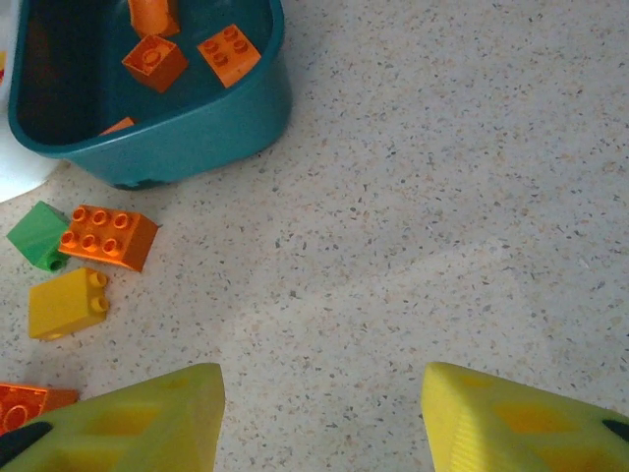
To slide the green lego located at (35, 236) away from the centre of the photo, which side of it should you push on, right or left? right
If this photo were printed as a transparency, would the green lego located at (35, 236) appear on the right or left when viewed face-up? left
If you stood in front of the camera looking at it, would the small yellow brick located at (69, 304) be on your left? no
